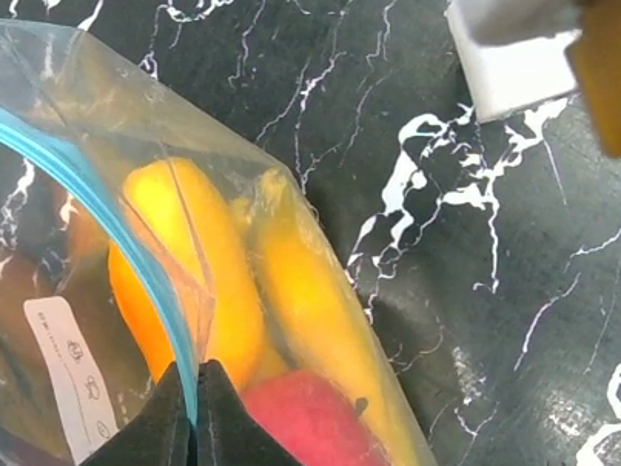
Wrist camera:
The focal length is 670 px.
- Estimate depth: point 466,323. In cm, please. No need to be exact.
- roughly 34 cm
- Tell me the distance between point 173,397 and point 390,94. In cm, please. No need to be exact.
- roughly 25 cm
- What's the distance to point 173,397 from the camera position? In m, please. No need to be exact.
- roughly 0.11 m
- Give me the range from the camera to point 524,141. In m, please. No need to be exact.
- roughly 0.33 m
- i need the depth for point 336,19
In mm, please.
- roughly 338 mm
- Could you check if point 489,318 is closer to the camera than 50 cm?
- yep
